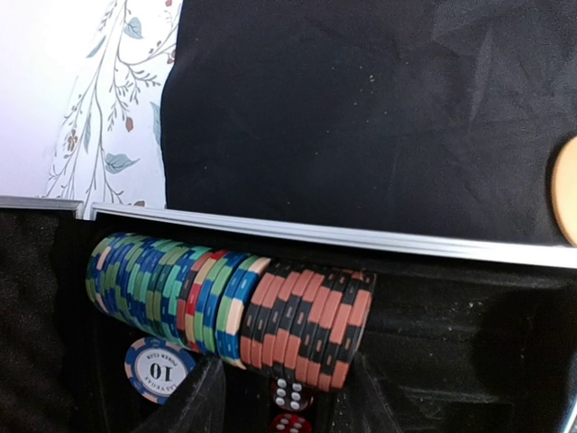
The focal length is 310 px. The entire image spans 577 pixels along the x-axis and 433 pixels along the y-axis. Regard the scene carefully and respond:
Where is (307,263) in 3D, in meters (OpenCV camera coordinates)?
(0.007, 0.016, 0.094)

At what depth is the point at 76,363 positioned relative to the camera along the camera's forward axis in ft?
0.392

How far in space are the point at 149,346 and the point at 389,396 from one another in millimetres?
113

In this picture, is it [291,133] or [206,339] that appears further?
[291,133]

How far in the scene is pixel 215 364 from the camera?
3.43 inches

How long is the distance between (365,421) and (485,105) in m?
0.117

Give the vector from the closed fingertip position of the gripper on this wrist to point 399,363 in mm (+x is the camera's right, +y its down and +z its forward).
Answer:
(40, 2, 2)

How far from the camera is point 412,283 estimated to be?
9.8 cm

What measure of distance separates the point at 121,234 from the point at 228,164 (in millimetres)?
56

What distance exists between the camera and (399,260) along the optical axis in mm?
83

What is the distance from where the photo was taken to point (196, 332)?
0.089m

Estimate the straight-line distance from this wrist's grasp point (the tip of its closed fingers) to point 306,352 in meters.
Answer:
0.022

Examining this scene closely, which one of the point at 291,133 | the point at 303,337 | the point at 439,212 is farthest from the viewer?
the point at 291,133

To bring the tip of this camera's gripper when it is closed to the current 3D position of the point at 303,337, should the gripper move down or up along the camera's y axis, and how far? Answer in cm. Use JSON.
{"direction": "up", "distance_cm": 1.8}

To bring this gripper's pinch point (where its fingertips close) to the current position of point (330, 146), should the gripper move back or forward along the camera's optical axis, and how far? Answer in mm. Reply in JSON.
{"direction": "forward", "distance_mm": 23}

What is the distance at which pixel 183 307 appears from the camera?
0.091 metres

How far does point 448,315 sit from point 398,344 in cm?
2.0

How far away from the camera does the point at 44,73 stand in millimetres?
167

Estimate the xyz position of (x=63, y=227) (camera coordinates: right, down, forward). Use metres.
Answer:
(-0.105, 0.007, 0.119)

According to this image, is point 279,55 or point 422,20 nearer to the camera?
point 422,20

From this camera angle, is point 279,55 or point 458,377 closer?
point 458,377

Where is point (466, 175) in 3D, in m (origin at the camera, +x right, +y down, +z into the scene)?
(0.066, -0.013, 0.098)

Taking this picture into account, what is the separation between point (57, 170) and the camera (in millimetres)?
194

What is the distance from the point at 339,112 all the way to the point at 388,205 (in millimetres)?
41

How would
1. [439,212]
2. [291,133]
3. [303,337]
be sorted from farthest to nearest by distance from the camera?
[291,133]
[439,212]
[303,337]

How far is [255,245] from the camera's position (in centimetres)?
10.2

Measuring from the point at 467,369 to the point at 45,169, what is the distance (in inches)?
11.66
